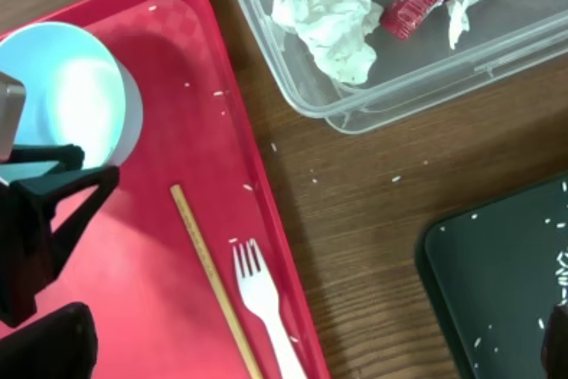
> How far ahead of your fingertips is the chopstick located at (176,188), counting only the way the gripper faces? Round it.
0.23 m from the fingertips.
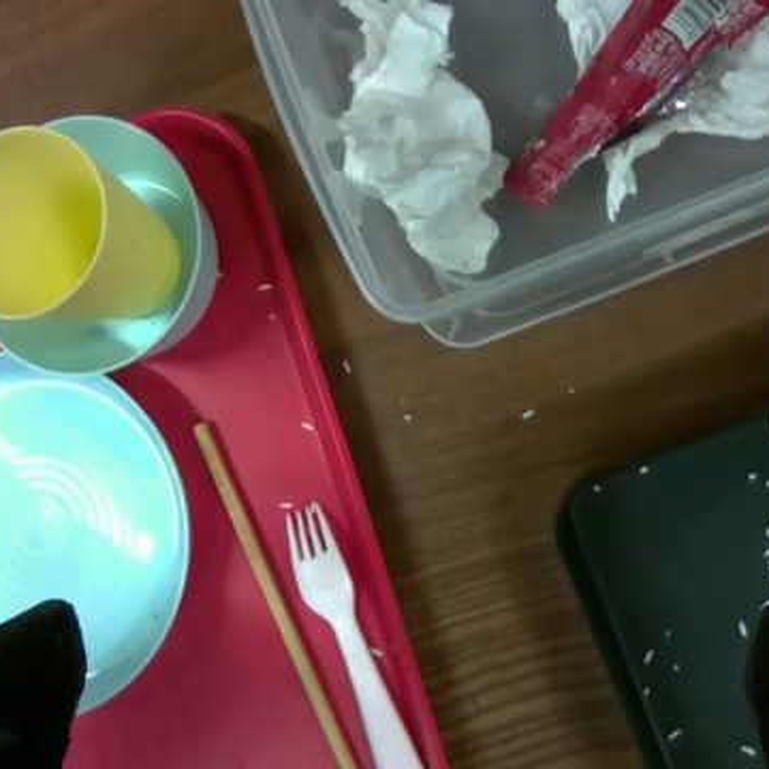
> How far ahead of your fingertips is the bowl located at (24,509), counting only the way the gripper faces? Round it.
0.22 m from the fingertips.
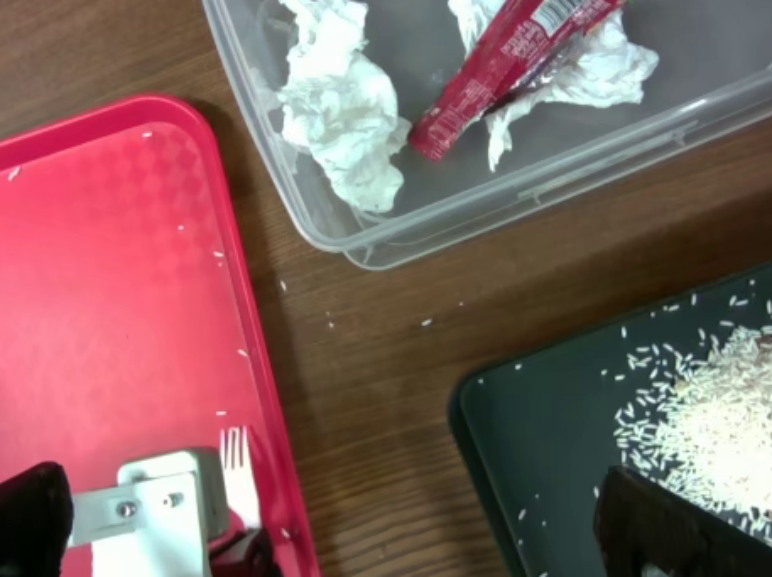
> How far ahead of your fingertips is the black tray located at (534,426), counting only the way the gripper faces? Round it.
0.18 m from the fingertips.
